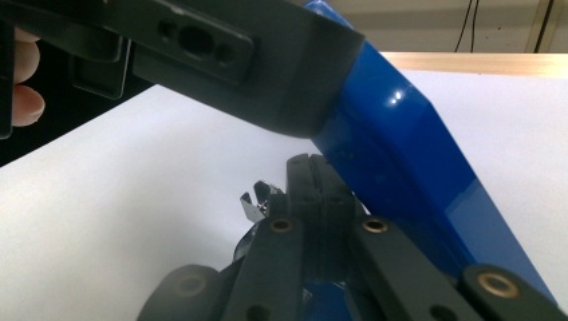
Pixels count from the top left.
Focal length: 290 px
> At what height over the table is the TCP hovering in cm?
5.5 cm
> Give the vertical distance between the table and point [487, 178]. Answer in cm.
0.0 cm
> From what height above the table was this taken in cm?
13.0 cm
